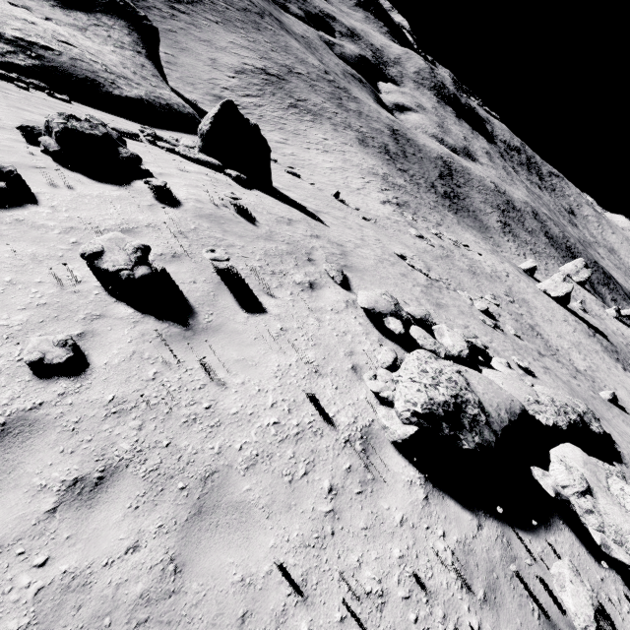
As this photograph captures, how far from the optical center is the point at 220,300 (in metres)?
5.99

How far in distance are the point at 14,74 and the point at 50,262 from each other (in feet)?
57.8

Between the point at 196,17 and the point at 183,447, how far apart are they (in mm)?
68686

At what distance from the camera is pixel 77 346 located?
166 inches

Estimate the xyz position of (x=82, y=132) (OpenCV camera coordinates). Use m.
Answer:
(-5.54, -4.34, 7.49)

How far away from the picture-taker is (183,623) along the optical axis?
2.85 meters

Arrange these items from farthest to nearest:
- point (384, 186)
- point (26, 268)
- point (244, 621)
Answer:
point (384, 186), point (26, 268), point (244, 621)

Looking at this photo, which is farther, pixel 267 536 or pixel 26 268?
pixel 26 268

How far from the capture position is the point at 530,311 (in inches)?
889

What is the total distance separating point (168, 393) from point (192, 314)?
1.63 m

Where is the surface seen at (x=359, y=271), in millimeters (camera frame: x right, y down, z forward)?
(1434, -1403, 10086)

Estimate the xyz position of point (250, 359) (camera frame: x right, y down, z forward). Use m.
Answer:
(-1.04, 0.72, 5.07)

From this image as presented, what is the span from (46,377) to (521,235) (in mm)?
94405

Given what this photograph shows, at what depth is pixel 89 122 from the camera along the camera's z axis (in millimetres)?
7988

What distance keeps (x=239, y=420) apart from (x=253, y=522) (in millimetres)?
1162

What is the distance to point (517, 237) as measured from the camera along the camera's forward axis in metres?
74.8

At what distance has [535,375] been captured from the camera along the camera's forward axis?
369 inches

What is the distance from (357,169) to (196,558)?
135ft

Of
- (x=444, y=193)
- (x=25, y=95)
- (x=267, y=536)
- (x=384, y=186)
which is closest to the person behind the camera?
(x=267, y=536)

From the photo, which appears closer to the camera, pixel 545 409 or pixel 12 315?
pixel 12 315

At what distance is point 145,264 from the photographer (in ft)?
17.1

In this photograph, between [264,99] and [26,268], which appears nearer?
[26,268]

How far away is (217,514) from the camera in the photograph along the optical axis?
3443mm
